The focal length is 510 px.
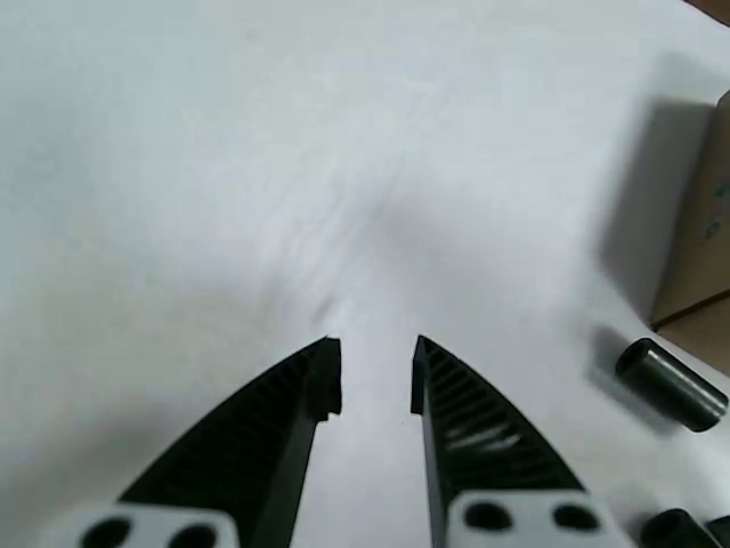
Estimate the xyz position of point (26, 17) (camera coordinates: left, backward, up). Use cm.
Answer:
(13.9, -21.0, 10.5)

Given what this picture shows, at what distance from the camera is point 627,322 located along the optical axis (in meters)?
0.21

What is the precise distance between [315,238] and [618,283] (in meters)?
0.13

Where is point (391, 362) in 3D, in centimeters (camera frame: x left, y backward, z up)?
(-0.9, -17.9, -3.1)

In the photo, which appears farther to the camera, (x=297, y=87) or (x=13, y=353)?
(x=297, y=87)

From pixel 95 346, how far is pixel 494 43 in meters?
0.23

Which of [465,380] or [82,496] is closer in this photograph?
[465,380]

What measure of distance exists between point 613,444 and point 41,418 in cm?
18.6

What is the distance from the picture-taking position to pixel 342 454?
0.534 ft

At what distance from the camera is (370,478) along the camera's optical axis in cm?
16.2

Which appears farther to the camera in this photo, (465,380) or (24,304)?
(24,304)

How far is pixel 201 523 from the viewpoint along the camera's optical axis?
0.07 m

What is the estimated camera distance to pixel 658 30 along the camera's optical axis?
0.29m

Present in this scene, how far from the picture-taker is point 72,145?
190 millimetres

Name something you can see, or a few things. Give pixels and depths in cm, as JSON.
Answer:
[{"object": "sleeve", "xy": [672, 385], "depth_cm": 18.5}]

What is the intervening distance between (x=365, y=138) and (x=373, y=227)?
0.04 m

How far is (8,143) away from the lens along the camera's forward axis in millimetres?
185

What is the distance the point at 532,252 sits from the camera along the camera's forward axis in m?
0.21
